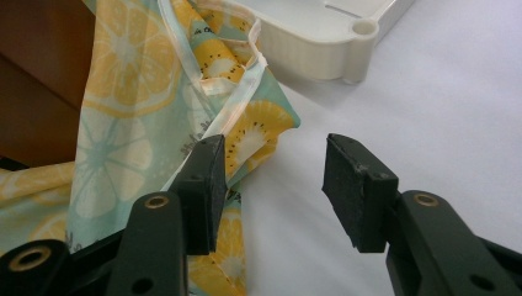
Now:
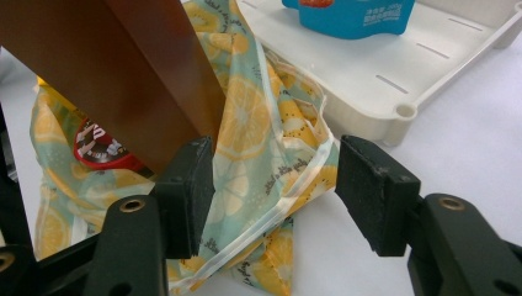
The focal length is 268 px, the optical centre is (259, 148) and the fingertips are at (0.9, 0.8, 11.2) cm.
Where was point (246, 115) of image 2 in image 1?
[134, 49]
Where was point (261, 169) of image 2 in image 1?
[171, 127]
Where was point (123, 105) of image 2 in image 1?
out of view
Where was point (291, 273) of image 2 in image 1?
[243, 265]
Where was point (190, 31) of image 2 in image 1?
out of view
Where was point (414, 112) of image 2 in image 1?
[375, 28]
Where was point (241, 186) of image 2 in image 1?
[141, 155]
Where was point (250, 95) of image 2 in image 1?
[137, 20]
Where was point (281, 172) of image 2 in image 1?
[205, 128]
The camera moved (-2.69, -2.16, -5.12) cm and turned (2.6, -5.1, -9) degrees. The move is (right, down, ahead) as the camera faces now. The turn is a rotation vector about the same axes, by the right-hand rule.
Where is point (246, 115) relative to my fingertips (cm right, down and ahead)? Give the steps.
Same point in image 1: (134, 49)
Lens distortion: small
With the camera's turn undone = (134, 49) rotated by (-2.6, 5.1, 9) degrees = (179, 50)
Shift in x = 179 - 246 = -67 px
Pixels from centre = 179 - 259 = -80 px
Depth = (focal length * move right - pixels from centre * move ahead) / shift = (268 * (-2.69) - (-80) * (-5.12)) / (-67) = (-720.92 - 409.6) / (-67) = -1130.52 / (-67) = 16.9 cm
Right of the camera = (x - centre x) * depth / focal length = (246 - 259) * 16.9 / 268 = -0.8 cm
Down from the camera = (y - centre y) * depth / focal length = (115 - 148) * 16.9 / 268 = -2.1 cm
From the fingertips = (right, down, depth) - fingertips = (-0.8, -2.1, 16.9) - (0.9, 0.8, 11.2) = (-1.7, -2.9, 5.7) cm
Is that point where the fingertips would close? no
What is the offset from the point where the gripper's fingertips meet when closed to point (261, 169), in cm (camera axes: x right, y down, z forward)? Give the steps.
Same point in image 1: (171, 127)
Lens distortion: small
With the camera's turn undone = (171, 127) rotated by (-2.6, 5.1, 9) degrees = (200, 128)
Shift in x = 200 - 261 = -61 px
Pixels from centre = 200 - 259 = -59 px
Depth = (focal length * move right - pixels from centre * move ahead) / shift = (268 * (-2.69) - (-59) * (-5.12)) / (-61) = (-720.92 - 302.08) / (-61) = -1023 / (-61) = 16.8 cm
Right of the camera = (x - centre x) * depth / focal length = (261 - 259) * 16.8 / 268 = 0.1 cm
Down from the camera = (y - centre y) * depth / focal length = (169 - 148) * 16.8 / 268 = 1.3 cm
From the fingertips = (right, down, depth) - fingertips = (0.1, 1.3, 16.8) - (0.9, 0.8, 11.2) = (-0.8, 0.5, 5.6) cm
Is that point where the fingertips would close? no
